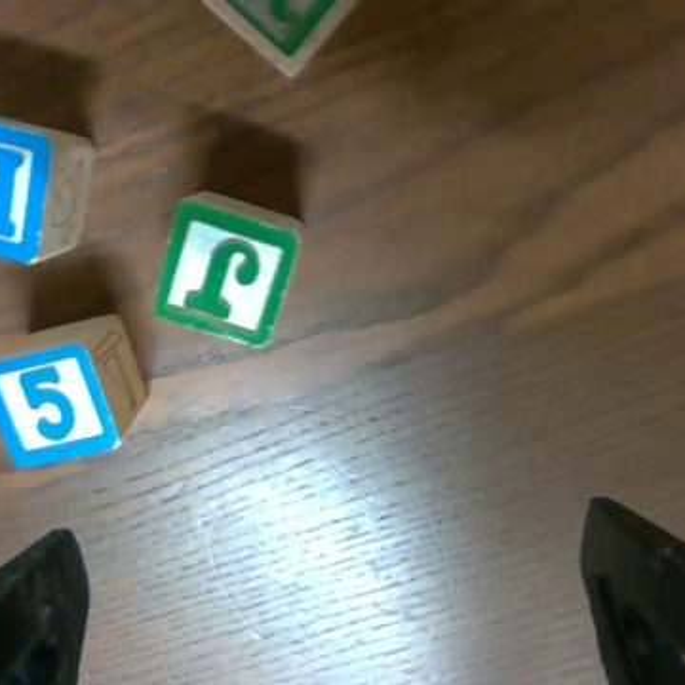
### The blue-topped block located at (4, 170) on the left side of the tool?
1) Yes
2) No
1)

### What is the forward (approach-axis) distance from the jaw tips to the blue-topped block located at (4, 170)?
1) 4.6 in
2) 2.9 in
2)

